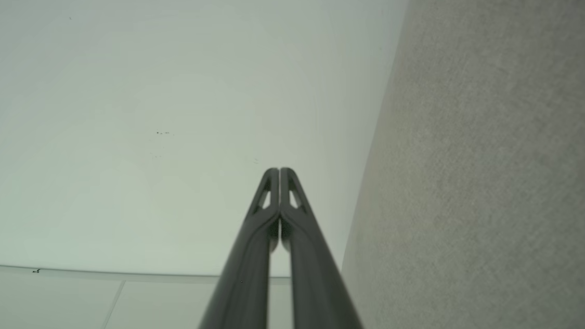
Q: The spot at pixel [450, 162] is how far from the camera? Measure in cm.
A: Estimated at 20.4cm.
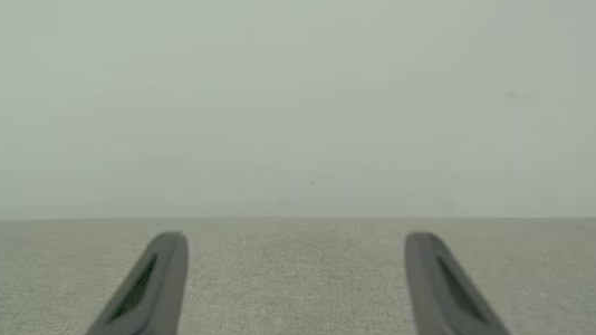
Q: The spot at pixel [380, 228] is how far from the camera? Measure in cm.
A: Estimated at 47.1cm.
